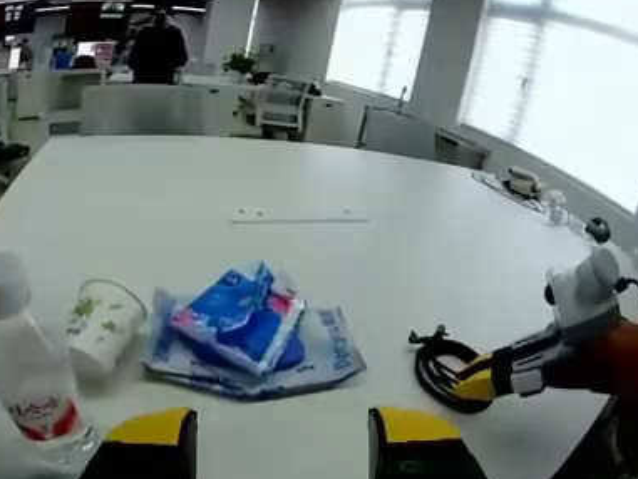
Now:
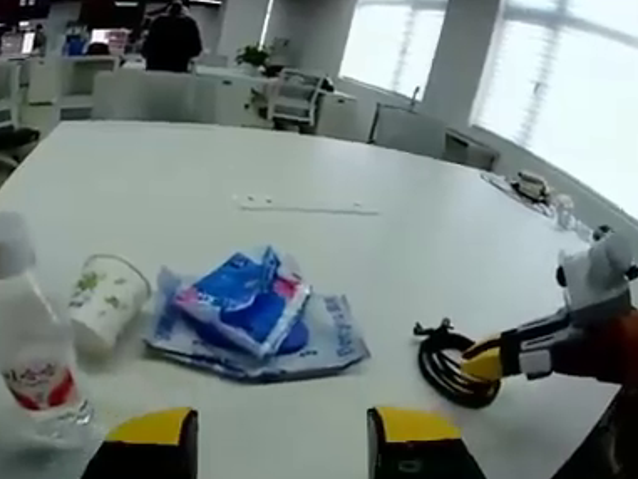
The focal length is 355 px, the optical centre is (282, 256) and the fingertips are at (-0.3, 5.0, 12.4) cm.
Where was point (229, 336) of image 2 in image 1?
[226, 356]
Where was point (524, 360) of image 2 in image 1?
[516, 381]
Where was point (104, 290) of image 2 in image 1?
[100, 316]
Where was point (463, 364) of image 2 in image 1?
[458, 370]
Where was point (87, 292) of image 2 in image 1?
[84, 318]
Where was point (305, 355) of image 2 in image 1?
[302, 371]
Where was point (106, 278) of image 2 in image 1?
[101, 304]
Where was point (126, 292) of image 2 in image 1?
[122, 316]
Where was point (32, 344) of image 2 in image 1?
[33, 374]
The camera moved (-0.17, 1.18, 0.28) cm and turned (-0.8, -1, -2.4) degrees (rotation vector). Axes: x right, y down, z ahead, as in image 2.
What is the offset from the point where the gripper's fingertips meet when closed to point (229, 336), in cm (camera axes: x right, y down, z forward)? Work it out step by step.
Match in image 1: (226, 356)
Lens distortion: too large to triangulate
Depth ≈ 30.5 cm
Right of the camera ≈ -4.7 cm
Down from the camera ≈ 7.1 cm
From the fingertips = (right, down, depth) − fingertips = (-4.7, 7.1, 30.5) − (-0.3, 5.0, 12.4) = (-4.4, 2.1, 18.1) cm
Between the fingers? no
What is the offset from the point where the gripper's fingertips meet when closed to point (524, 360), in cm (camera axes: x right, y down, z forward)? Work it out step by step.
Match in image 1: (516, 381)
Lens distortion: too large to triangulate
Depth ≈ 25.4 cm
Right of the camera ≈ 21.8 cm
Down from the camera ≈ 9.4 cm
From the fingertips = (right, down, depth) − fingertips = (21.8, 9.4, 25.4) − (-0.3, 5.0, 12.4) = (22.1, 4.4, 13.0) cm
Between the fingers? no
